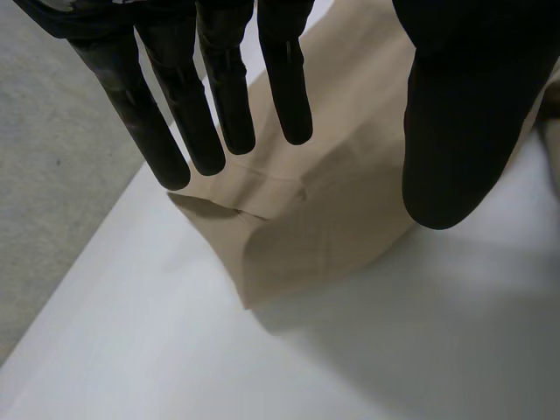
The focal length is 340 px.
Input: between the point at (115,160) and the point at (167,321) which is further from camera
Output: My answer is the point at (115,160).
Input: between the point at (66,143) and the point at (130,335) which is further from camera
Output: My answer is the point at (66,143).
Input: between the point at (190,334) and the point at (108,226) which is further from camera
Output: My answer is the point at (108,226).
